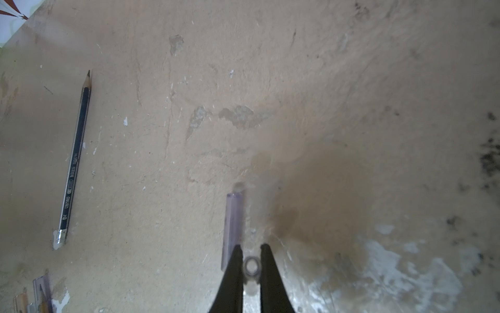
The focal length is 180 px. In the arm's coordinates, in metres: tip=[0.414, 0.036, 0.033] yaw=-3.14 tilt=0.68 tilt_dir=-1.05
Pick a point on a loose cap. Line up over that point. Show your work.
Loose cap: at (232, 227)
Where the gripper would land: (262, 243)
Offset right in the image ≈ -0.021 m
Offset up in the image ≈ 0.007 m
Image right, in the arm's axes = (cos(yaw), sin(yaw)) = (cos(-3.14), sin(-3.14)) = (-1.000, -0.002)
Image up, in the arm's axes = (-sin(yaw), cos(yaw)) = (0.002, -1.000)
Move = offset right × image right + offset up × image up = -0.021 × (-1.000, -0.002) + 0.007 × (0.002, -1.000) = (0.021, -0.007) m
New position = tip + move = (0.414, 0.036) + (0.021, -0.007) = (0.435, 0.029) m
Distance to move = √(0.021² + (-0.007)²) = 0.022 m
Lined up before the move (within 0.02 m)? 0.022 ≥ 0.02, so no
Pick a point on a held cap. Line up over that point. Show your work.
Held cap: at (252, 265)
Where the gripper would land: (262, 243)
Offset right in the image ≈ -0.007 m
Offset up in the image ≈ -0.015 m
Image right, in the arm's axes = (cos(yaw), sin(yaw)) = (cos(-3.14), sin(-3.14)) = (-1.000, -0.002)
Image up, in the arm's axes = (-sin(yaw), cos(yaw)) = (0.002, -1.000)
Move = offset right × image right + offset up × image up = -0.007 × (-1.000, -0.002) + (-0.015) × (0.002, -1.000) = (0.007, 0.015) m
New position = tip + move = (0.414, 0.036) + (0.007, 0.015) = (0.421, 0.051) m
Distance to move = √(0.007² + 0.015²) = 0.017 m
Lined up before the move (within 0.02 m)? 0.017 < 0.02, so yes
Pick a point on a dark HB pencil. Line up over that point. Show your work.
Dark HB pencil: at (74, 167)
Where the gripper would land: (262, 243)
Offset right in the image ≈ -0.221 m
Offset up in the image ≈ 0.047 m
Image right, in the arm's axes = (cos(yaw), sin(yaw)) = (cos(-3.14), sin(-3.14)) = (-1.000, -0.002)
Image up, in the arm's axes = (-sin(yaw), cos(yaw)) = (0.002, -1.000)
Move = offset right × image right + offset up × image up = -0.221 × (-1.000, -0.002) + 0.047 × (0.002, -1.000) = (0.221, -0.047) m
New position = tip + move = (0.414, 0.036) + (0.221, -0.047) = (0.635, -0.011) m
Distance to move = √(0.221² + (-0.047)²) = 0.226 m
Lined up before the move (within 0.02 m)? 0.226 ≥ 0.02, so no
